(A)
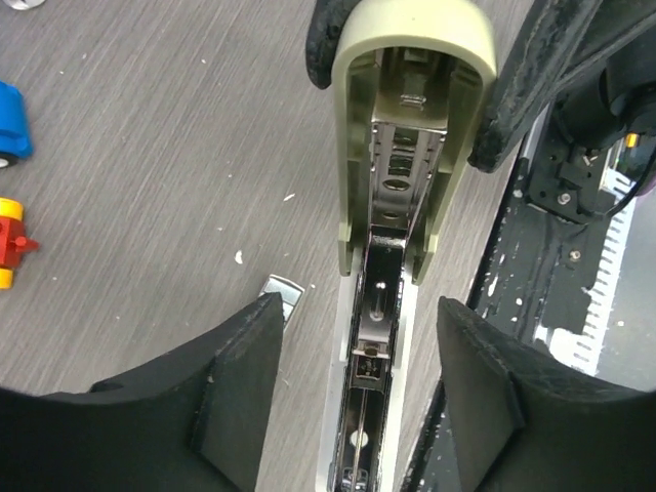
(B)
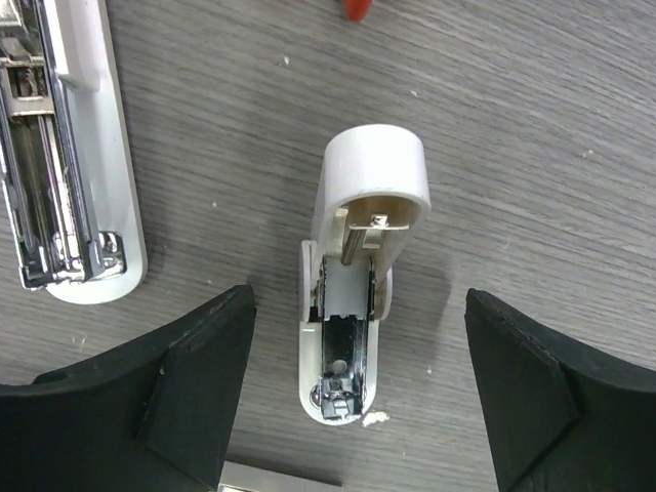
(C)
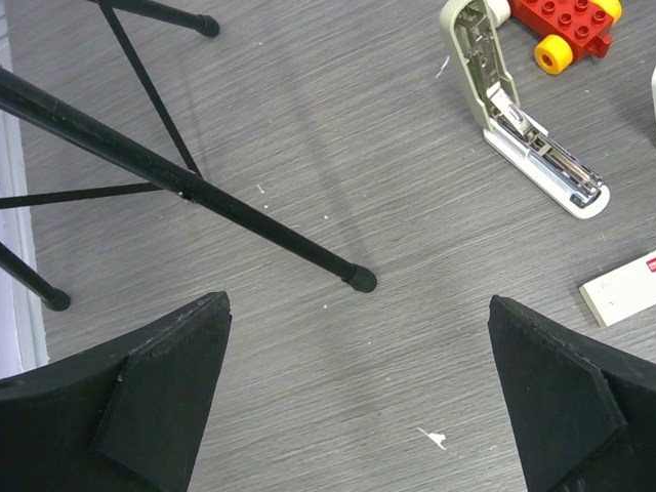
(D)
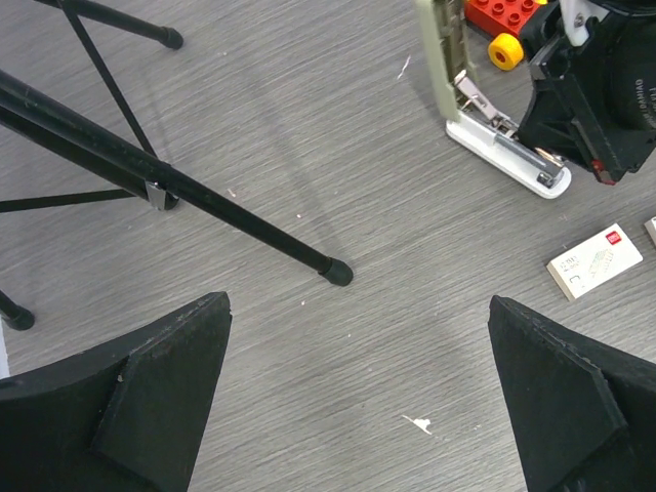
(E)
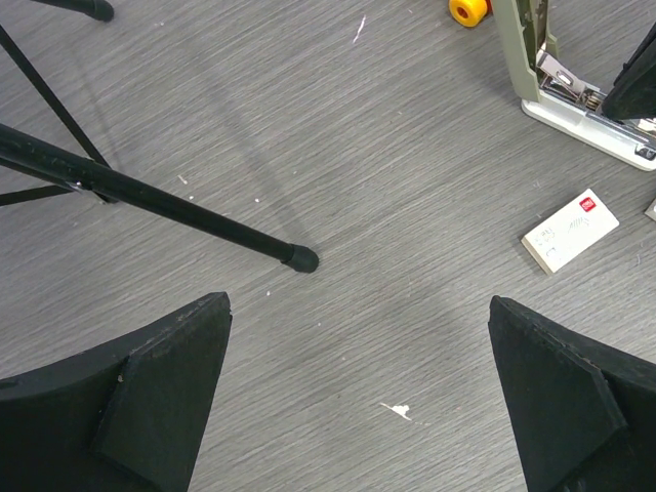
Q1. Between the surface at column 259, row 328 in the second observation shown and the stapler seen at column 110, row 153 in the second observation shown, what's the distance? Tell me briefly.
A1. 7.2 cm

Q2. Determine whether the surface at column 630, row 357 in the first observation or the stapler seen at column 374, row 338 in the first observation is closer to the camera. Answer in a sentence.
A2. The stapler seen at column 374, row 338 in the first observation is closer.

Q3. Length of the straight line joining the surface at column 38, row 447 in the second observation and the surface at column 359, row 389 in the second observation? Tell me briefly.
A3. Looks like 9.8 cm.

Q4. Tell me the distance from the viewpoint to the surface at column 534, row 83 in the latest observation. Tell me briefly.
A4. It's 27.1 cm away.

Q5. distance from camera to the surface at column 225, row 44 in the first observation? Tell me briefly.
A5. 39.1 cm, roughly.

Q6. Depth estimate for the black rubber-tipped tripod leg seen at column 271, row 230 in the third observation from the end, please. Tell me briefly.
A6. That's 27.3 cm.

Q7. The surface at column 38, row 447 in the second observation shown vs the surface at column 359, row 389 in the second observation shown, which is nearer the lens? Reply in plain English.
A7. The surface at column 38, row 447 in the second observation shown.

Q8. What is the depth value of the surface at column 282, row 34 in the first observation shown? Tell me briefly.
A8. That's 40.0 cm.

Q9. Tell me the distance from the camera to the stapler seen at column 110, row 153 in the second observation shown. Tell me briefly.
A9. About 13.6 cm from the camera.

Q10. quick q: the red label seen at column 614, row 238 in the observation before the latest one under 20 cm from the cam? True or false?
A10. False.

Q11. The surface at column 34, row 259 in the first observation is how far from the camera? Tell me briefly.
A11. Depth: 34.1 cm.

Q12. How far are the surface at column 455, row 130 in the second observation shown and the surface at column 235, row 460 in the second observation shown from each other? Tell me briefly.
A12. I'd say 14.3 cm.

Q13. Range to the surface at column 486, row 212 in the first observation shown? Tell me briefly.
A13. Maybe 39.7 cm.

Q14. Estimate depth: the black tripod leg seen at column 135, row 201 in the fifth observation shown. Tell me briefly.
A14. Depth: 23.3 cm.

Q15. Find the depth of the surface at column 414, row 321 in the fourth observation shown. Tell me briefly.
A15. Close to 33.0 cm.

